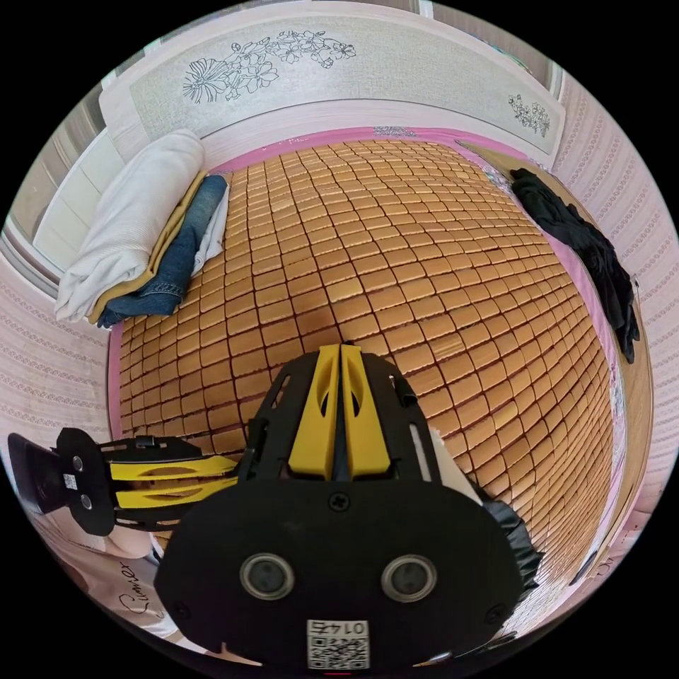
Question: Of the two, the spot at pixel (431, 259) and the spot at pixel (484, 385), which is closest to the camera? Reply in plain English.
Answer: The spot at pixel (484, 385) is nearer the lens.

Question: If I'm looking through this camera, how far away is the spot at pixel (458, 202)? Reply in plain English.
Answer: Close to 12.9 inches.

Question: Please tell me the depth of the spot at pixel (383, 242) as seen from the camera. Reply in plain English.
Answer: The depth is 11.6 inches.

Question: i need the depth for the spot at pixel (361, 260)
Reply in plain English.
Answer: About 11.2 inches.

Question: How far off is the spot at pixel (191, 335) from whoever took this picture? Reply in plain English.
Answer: 10.4 inches or so.

